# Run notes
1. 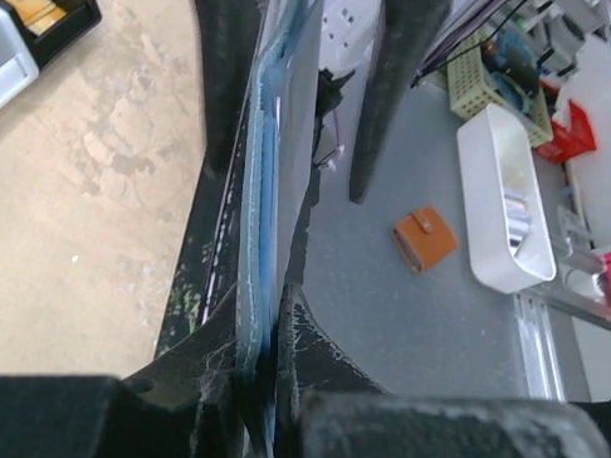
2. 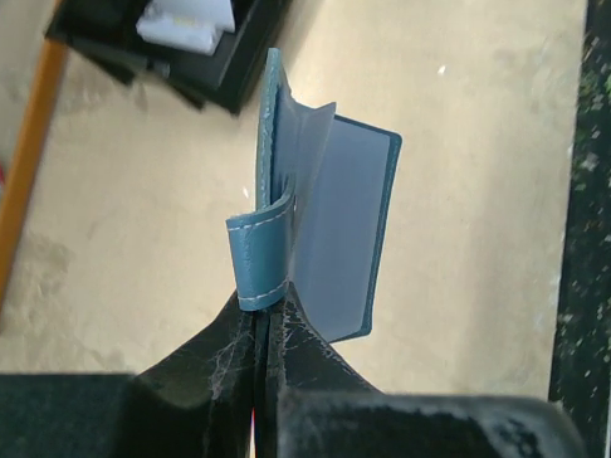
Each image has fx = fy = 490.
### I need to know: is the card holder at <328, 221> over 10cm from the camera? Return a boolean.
true

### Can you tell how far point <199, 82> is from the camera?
37.5cm

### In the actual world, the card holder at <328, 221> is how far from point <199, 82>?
23.4cm

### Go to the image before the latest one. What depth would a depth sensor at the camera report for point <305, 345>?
9.7cm

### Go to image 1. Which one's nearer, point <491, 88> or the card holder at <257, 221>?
the card holder at <257, 221>

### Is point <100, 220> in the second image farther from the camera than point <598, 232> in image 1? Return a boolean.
false

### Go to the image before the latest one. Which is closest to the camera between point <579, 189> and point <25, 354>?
point <25, 354>

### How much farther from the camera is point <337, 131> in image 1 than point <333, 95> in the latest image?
33.2cm

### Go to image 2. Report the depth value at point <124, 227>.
44.0cm

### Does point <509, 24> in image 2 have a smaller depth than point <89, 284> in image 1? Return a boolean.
true

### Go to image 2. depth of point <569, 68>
35.5cm

